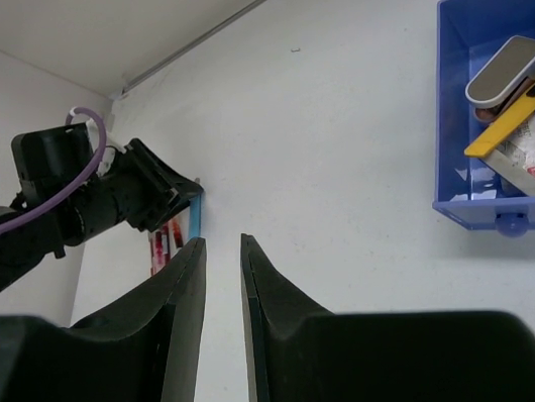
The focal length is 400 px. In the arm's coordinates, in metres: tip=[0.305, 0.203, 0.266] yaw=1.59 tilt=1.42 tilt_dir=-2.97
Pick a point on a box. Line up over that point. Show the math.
Box: pixel (512, 5)
Where the gripper would land: (454, 320)
Error right in the image ≈ 0.110 m
Error up in the image ≈ 0.205 m
Image right, in the arm's axes = (cos(yaw), sin(yaw)) = (cos(1.59), sin(1.59)) = (-0.019, 1.000)
Image up, in the arm's axes = (-sin(yaw), cos(yaw)) = (-1.000, -0.019)
Move = error right · image right + error up · image up = 0.110 · (-0.019, 1.000) + 0.205 · (-1.000, -0.019) = (-0.207, 0.106) m
Target = tip + move = (0.305, 0.203) + (-0.207, 0.106) = (0.098, 0.309) m
Length of the move = √((-0.207)² + 0.106²) = 0.233 m
Lined up already (within 0.02 m)? 0.233 ≥ 0.02, so no
